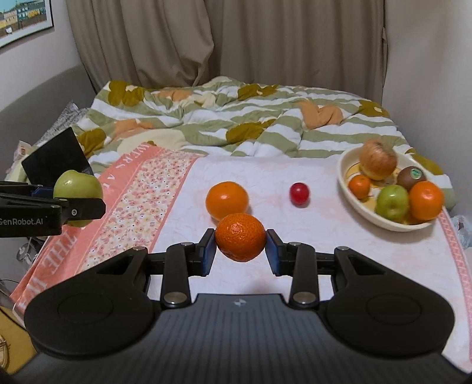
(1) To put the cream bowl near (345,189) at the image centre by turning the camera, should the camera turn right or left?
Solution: right
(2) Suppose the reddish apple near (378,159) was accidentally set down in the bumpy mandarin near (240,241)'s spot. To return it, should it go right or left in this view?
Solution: right
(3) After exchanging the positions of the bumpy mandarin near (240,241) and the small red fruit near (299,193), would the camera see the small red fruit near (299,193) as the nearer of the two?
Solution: yes
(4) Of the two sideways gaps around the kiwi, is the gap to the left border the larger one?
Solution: yes
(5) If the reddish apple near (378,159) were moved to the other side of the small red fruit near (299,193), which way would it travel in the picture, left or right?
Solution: left
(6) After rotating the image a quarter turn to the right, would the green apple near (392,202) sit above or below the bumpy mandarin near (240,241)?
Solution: below
